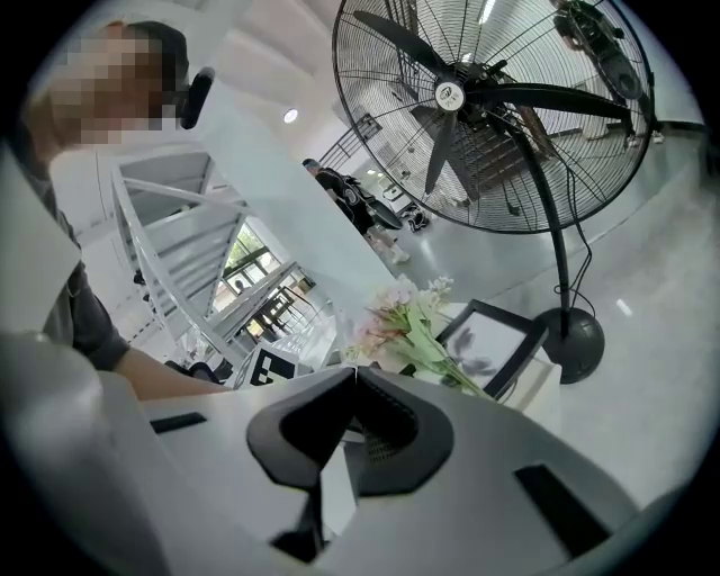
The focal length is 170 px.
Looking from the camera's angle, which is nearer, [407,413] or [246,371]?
[407,413]

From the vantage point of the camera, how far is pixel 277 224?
0.641m

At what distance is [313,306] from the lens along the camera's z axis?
3.345 meters

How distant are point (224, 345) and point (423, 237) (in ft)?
7.675

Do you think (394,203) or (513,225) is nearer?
(513,225)

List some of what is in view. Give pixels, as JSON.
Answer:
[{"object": "large floor fan", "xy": [495, 101]}]

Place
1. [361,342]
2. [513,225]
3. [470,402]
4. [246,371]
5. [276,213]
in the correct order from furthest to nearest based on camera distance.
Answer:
[276,213], [513,225], [361,342], [246,371], [470,402]

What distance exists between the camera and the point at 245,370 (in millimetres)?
157

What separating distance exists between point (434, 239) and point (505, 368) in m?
2.103

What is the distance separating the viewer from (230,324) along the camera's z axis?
0.495 meters

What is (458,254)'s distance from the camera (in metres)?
1.429

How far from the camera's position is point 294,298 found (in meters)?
3.733

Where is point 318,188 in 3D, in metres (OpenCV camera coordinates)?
(-0.184, -0.427, 0.674)

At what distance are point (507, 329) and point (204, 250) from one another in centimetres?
127.6

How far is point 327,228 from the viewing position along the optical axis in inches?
25.64

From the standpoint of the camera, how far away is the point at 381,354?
27.8 centimetres

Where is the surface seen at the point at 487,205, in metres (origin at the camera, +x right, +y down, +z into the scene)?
(0.394, -0.251, 0.429)

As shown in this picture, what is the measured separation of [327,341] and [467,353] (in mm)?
739
